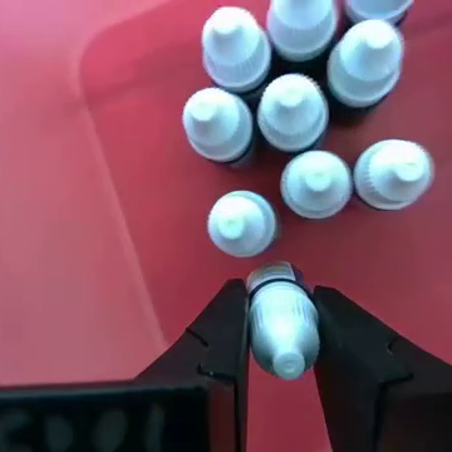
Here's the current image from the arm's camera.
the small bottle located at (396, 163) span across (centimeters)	1.8
